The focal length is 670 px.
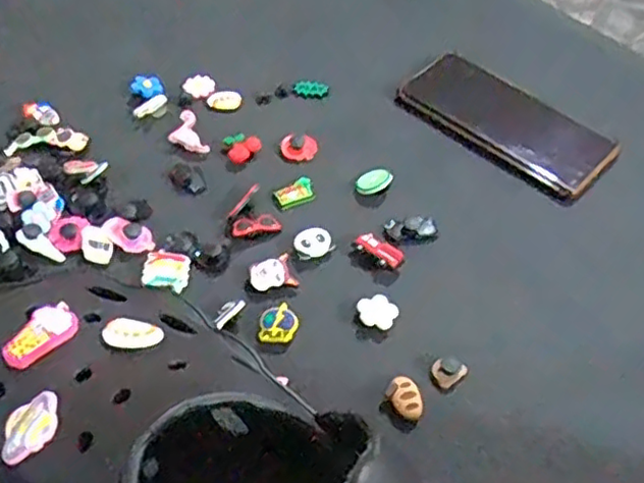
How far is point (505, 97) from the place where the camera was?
51.6 cm

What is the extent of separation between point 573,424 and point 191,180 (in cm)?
29.0

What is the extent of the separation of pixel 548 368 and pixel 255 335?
174 millimetres

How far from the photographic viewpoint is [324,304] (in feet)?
1.344

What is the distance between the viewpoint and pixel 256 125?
0.506m

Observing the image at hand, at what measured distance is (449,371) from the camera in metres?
0.377

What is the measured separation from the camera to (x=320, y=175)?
1.560ft

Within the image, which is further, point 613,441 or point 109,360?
point 613,441

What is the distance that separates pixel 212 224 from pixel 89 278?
0.114 m

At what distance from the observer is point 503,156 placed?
0.487m

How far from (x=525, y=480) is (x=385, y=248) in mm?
156

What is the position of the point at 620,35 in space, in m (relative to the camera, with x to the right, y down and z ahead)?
(0.905, -0.626, 2.028)

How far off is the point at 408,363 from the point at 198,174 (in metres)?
0.201

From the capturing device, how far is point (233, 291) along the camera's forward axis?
407mm

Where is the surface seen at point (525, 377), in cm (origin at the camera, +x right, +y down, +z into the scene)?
(11.8, 7.9, 39.0)

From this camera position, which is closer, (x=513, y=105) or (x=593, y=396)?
(x=593, y=396)

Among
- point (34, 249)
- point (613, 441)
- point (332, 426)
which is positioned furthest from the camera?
point (34, 249)

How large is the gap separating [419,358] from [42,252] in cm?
24.7

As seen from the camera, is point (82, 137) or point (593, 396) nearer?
point (593, 396)

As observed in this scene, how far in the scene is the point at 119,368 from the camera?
0.284 metres

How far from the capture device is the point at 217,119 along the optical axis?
0.511m

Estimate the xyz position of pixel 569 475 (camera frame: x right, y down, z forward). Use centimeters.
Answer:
(13.1, 12.4, 35.3)

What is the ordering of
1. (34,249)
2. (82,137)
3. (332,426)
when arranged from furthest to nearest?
(82,137) → (34,249) → (332,426)
